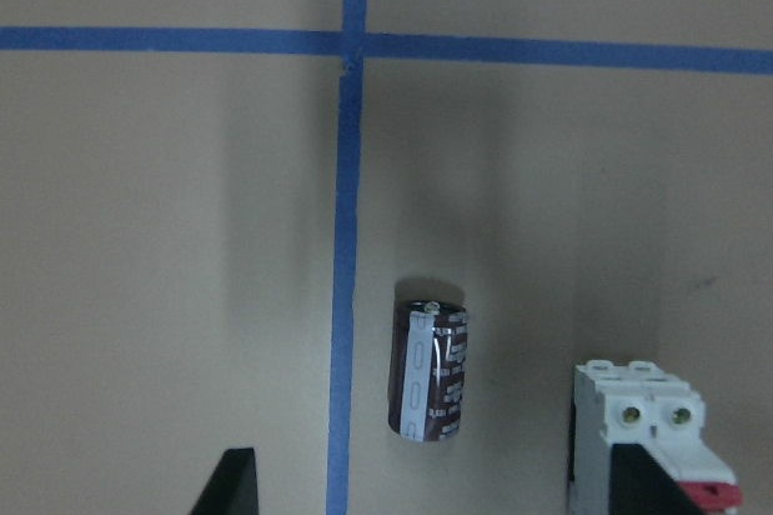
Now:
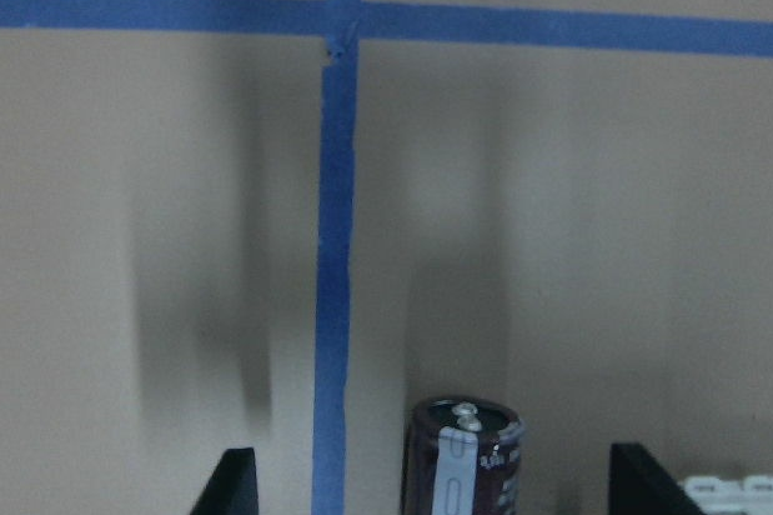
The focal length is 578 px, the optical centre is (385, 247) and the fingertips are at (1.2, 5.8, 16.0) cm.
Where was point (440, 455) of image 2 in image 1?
[410, 328]
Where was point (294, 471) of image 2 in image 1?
[319, 350]
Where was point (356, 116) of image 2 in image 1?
[362, 109]
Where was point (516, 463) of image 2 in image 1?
[462, 336]
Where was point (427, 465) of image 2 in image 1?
[403, 336]
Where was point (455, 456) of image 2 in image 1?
[419, 328]
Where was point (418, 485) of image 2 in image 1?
[399, 352]
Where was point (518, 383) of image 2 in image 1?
[471, 293]
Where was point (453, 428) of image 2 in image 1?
[420, 311]
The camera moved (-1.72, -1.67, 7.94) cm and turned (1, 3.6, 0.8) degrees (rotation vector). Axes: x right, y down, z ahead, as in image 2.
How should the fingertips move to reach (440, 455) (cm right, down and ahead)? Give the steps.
Match in image 1: (410, 328)
Lens distortion: small
With the camera's turn undone = (410, 328) rotated by (-1, -3.6, -0.8) degrees = (375, 338)
Parallax in y = 338 - 455 = -117 px
Pixels from centre = 338 - 247 = 91 px
Depth = (focal length * move down - pixels from centre * move ahead) / parallax = (578 * (-1.67) - 91 * 7.94) / (-117) = (-965.26 - 722.54) / (-117) = -1687.8 / (-117) = 14.4 cm
Right of the camera = (x - centre x) * depth / focal length = (440 - 385) * 14.4 / 578 = 1.4 cm
Down from the camera = (y - centre y) * depth / focal length = (455 - 247) * 14.4 / 578 = 5.2 cm
From the fingertips = (right, down, depth) - fingertips = (1.4, 5.2, 14.4) - (1.2, 5.8, 16.0) = (0.2, -0.6, -1.6) cm
Between the fingers? yes
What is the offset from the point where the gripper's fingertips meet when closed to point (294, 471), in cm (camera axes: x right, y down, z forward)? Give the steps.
Match in image 1: (319, 350)
Lens distortion: small
With the camera's turn undone = (319, 350) rotated by (-1, -3.6, -0.8) degrees = (283, 363)
Parallax in y = 363 - 471 = -108 px
Pixels from centre = 363 - 247 = 116 px
Depth = (focal length * move down - pixels from centre * move ahead) / parallax = (578 * (-1.67) - 116 * 7.94) / (-108) = (-965.26 - 921.04) / (-108) = -1886.3 / (-108) = 17.5 cm
Right of the camera = (x - centre x) * depth / focal length = (294 - 385) * 17.5 / 578 = -2.8 cm
Down from the camera = (y - centre y) * depth / focal length = (471 - 247) * 17.5 / 578 = 6.8 cm
From the fingertips = (right, down, depth) - fingertips = (-2.8, 6.8, 17.5) - (1.2, 5.8, 16.0) = (-4.0, 1.0, 1.5) cm
Between the fingers? maybe
